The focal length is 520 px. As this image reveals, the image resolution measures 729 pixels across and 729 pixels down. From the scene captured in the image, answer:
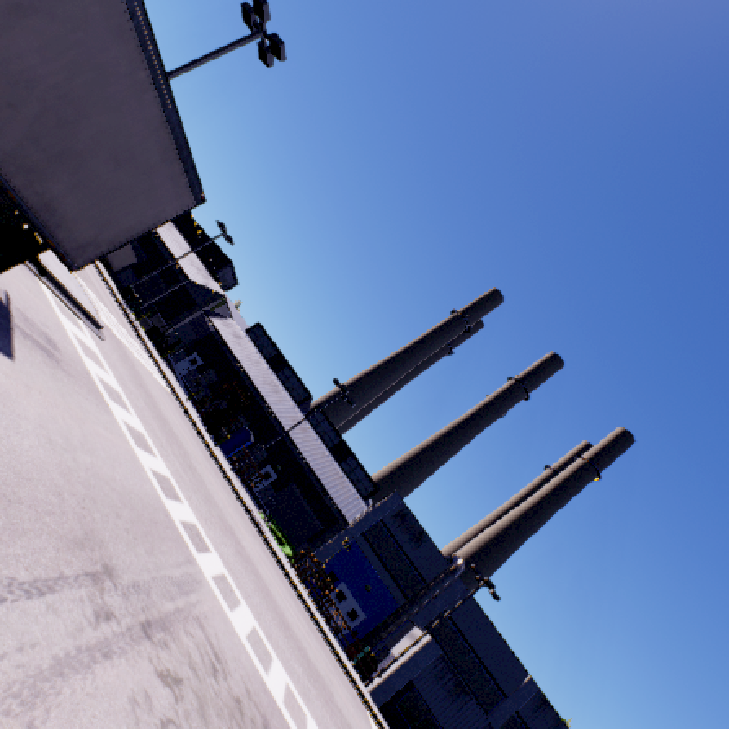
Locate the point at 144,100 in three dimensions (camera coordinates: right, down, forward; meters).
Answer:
(-3.28, -3.92, 7.22)

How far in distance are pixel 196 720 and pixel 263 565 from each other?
690 inches

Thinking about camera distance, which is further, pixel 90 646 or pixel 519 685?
pixel 519 685

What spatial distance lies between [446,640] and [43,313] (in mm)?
39963

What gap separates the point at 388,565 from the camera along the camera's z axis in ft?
141

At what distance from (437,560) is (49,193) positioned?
41446 millimetres

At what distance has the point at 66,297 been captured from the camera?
47.6 feet

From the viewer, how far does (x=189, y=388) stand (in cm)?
5088

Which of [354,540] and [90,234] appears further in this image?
[354,540]

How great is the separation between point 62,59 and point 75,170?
175cm

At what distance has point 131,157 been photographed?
788 centimetres

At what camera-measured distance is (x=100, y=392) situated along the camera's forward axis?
1171cm

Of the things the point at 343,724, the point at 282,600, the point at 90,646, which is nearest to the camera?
the point at 90,646

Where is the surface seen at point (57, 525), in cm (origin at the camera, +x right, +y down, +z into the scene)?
(-334, 173, 550)

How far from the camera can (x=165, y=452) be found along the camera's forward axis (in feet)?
51.2

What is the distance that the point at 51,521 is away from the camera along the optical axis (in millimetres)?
5414

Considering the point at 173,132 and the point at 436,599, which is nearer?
the point at 173,132

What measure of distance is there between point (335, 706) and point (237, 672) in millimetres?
10660

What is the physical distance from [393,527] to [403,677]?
12.0 m

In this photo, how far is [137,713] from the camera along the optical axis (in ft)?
16.0

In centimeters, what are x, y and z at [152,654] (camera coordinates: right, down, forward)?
(-244, 327, 597)

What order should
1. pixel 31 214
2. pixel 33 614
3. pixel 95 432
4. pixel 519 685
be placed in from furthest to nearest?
pixel 519 685 → pixel 95 432 → pixel 31 214 → pixel 33 614

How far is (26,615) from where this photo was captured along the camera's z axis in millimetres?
4041
